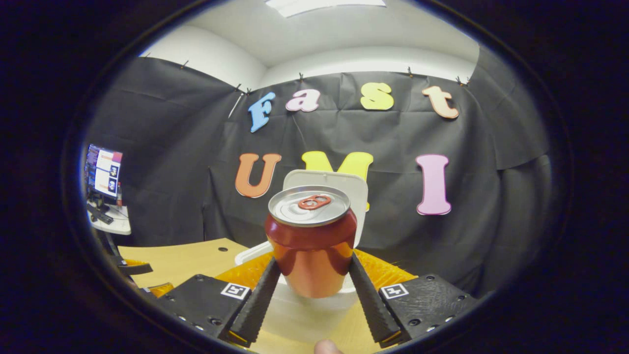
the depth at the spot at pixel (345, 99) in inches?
31 in.
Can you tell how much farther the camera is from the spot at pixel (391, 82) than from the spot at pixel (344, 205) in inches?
24 in.
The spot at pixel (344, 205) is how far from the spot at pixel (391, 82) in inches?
41 in.
